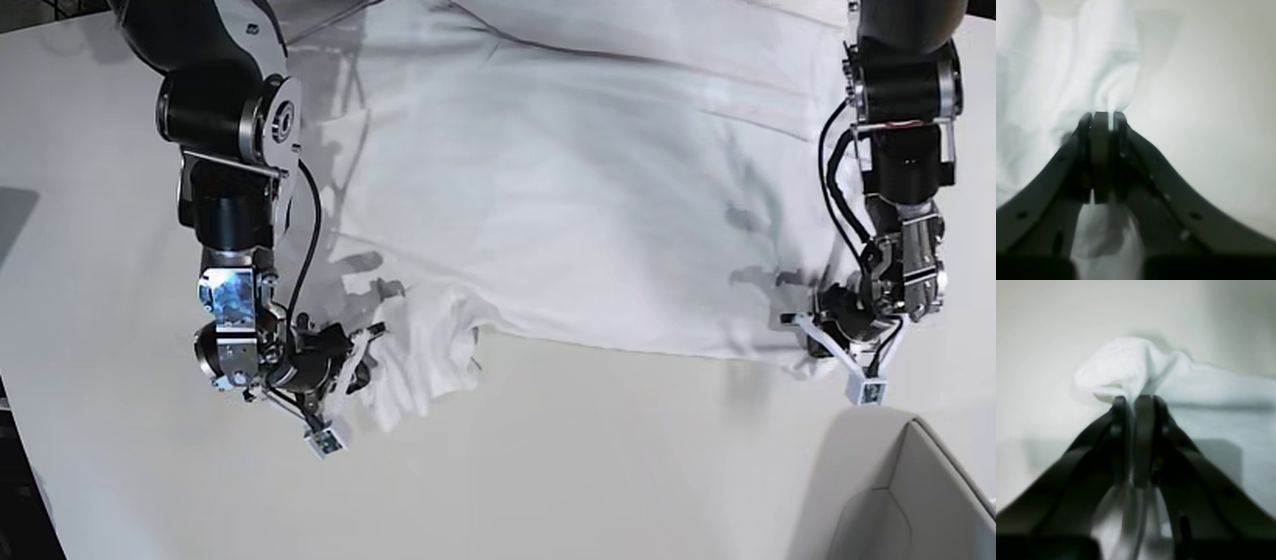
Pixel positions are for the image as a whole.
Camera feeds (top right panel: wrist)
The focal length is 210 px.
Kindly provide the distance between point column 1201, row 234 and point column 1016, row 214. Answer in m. That's roughly 0.047 meters.
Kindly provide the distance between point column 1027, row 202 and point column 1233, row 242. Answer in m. That's roughly 0.055 meters.
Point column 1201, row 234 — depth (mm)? About 52 millimeters.
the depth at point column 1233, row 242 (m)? The camera is 0.051 meters from point column 1233, row 242.
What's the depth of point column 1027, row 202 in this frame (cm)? It's 6.0 centimeters away.
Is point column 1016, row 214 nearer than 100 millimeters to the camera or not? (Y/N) Y
